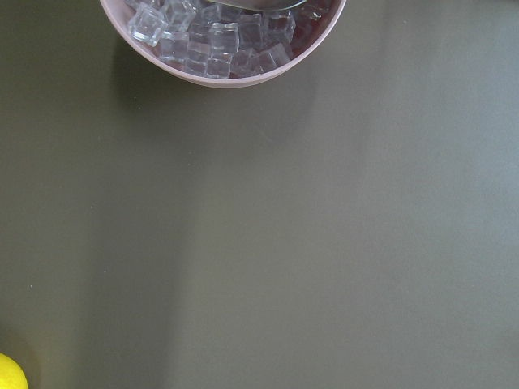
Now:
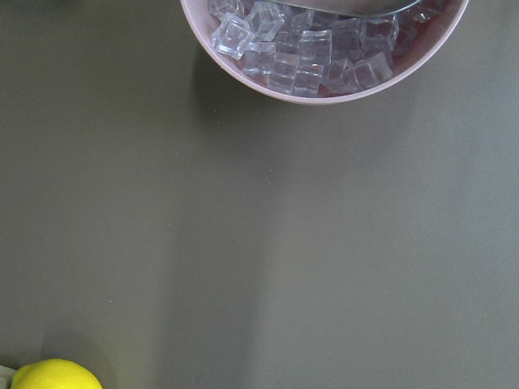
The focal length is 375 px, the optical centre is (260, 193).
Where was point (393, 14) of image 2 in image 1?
[288, 10]
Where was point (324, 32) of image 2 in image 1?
[232, 24]
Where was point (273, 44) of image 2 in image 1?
[187, 34]
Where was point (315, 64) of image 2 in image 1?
[225, 53]
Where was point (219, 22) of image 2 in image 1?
[134, 11]
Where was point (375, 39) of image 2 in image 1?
[275, 31]
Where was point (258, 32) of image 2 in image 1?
[171, 22]
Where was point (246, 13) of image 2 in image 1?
[161, 5]
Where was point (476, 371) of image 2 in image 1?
[375, 323]
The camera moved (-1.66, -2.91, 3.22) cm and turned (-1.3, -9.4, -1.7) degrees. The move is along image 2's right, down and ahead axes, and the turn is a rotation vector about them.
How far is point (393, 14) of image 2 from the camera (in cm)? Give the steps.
Match in image 1: (288, 10)
Lens distortion: small
Corrected for the turn = (288, 10) rotated by (1.3, 9.4, 1.7) degrees = (358, -4)
Disparity in x = 358 - 393 = -35 px
Pixels from centre = 358 - 260 = 98 px
Depth = (focal length * move right - pixels from centre * move ahead) / disparity = (375 * (-1.66) - 98 * 3.22) / (-35) = (-622.5 - 315.56) / (-35) = -938.06 / (-35) = 26.8 cm
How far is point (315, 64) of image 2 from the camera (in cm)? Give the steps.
Match in image 1: (225, 53)
Lens distortion: small
Corrected for the turn = (225, 53) rotated by (1.3, 9.4, 1.7) degrees = (291, 43)
Disparity in x = 291 - 315 = -24 px
Pixels from centre = 291 - 260 = 31 px
Depth = (focal length * move right - pixels from centre * move ahead) / disparity = (375 * (-1.66) - 31 * 3.22) / (-24) = (-622.5 - 99.82) / (-24) = -722.32 / (-24) = 30.1 cm
